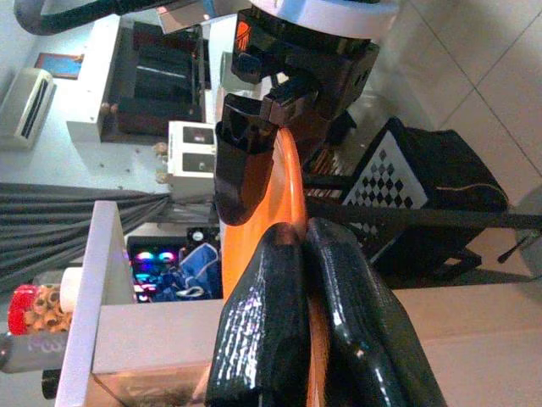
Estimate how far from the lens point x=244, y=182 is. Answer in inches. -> Its depth is about 6 inches.
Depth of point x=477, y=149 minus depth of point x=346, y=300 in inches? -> Roughly 38 inches farther from the camera.
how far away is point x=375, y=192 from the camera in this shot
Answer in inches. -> Its depth is about 44 inches.
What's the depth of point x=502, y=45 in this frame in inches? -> Point x=502, y=45 sits about 38 inches away.
